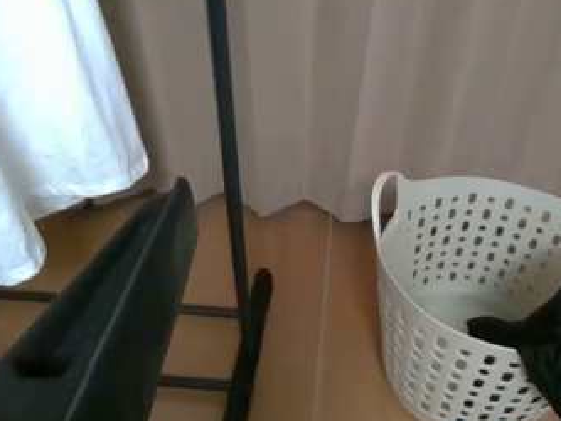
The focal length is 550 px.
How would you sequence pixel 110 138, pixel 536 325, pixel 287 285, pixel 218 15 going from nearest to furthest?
pixel 218 15
pixel 536 325
pixel 110 138
pixel 287 285

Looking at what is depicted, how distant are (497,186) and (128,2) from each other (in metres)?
0.745

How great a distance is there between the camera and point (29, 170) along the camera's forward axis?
2.952 feet

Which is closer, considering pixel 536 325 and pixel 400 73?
pixel 536 325

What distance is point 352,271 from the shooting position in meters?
1.238

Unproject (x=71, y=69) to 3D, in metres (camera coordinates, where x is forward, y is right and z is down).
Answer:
(0.830, -0.292, -0.200)

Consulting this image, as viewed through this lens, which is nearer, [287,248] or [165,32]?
[165,32]

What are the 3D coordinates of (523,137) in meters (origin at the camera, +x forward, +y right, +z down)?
(1.118, 0.521, -0.158)

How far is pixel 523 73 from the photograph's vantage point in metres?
1.021

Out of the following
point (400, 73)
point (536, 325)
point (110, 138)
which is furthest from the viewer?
point (400, 73)

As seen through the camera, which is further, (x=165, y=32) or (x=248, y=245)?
(x=248, y=245)

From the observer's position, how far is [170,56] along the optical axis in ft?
3.635

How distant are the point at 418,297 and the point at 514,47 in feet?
1.748

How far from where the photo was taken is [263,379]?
1.039 meters

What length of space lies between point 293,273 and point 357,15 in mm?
562

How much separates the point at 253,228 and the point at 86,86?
1.913 ft

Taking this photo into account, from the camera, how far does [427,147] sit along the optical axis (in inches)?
45.75

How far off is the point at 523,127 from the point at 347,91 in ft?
1.240

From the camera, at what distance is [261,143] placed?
119.9cm

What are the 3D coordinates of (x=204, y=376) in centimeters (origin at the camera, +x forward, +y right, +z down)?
(105.1, -13.8, 31.4)

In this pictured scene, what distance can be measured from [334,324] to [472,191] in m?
0.394

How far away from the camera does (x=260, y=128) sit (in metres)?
1.173

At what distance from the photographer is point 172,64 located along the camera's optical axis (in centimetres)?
111.9
